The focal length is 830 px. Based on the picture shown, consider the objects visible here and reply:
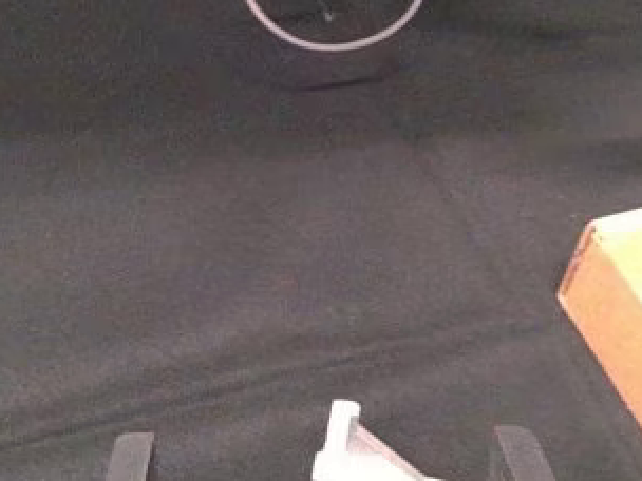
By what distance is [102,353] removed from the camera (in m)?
0.269

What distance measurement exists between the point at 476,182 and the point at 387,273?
0.198 ft

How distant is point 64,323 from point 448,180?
15.6cm

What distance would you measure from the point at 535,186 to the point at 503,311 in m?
0.064

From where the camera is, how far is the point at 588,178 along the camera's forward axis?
340mm

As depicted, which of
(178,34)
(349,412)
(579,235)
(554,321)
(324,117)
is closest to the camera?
(349,412)

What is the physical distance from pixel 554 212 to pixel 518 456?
0.610ft

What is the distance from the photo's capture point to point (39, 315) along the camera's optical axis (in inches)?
10.83

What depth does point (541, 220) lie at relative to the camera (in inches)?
12.70

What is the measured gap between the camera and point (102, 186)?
313mm

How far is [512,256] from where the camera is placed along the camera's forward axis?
0.311m

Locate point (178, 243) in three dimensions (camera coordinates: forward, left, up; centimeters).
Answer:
(29.9, 5.2, -0.1)

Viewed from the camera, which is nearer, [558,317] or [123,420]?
[123,420]

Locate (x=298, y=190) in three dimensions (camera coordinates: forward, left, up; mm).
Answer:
(320, 9, 19)

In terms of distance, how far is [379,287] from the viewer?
0.970 ft

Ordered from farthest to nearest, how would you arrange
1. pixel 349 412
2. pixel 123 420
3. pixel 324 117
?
1. pixel 324 117
2. pixel 123 420
3. pixel 349 412

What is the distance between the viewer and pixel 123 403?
0.259 metres

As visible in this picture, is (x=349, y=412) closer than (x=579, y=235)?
Yes

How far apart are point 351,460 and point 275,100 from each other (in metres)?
0.172

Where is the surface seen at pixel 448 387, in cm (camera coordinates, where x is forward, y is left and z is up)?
(27.4, -4.0, -4.6)

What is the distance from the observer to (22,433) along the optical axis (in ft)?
0.819

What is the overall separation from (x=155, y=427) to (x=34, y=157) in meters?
0.126

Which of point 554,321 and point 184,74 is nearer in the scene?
point 554,321
